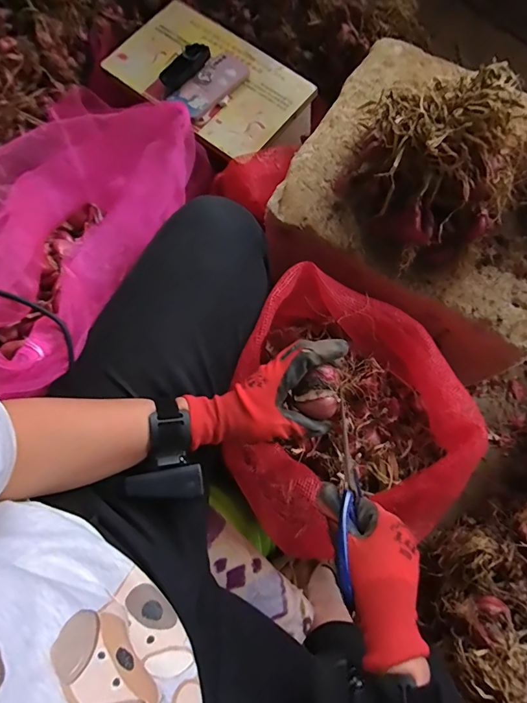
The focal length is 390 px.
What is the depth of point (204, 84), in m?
0.758
